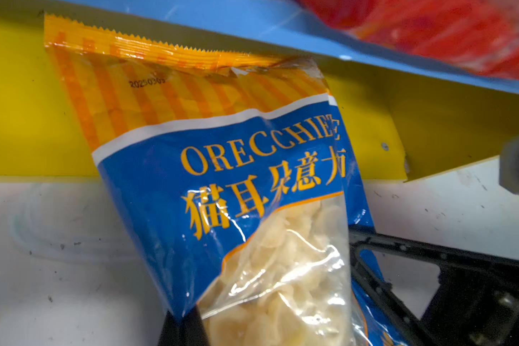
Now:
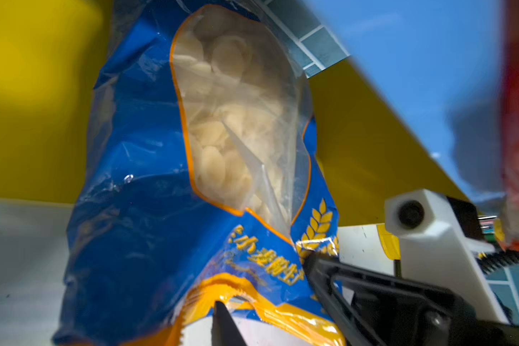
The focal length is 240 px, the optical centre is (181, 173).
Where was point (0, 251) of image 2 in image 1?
[92, 212]
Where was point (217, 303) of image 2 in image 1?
moved
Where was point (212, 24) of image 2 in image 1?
hidden
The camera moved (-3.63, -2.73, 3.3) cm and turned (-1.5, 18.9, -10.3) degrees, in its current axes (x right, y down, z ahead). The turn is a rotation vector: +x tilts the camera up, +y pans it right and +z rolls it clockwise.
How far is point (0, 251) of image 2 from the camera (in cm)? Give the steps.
Match in image 1: (92, 212)
Lens distortion: small, but non-square pixels can throw off triangulation
Depth ≈ 10.8 cm
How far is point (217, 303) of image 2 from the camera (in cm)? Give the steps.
Match in image 1: it moved, so can't triangulate
Depth ≈ 9.0 cm
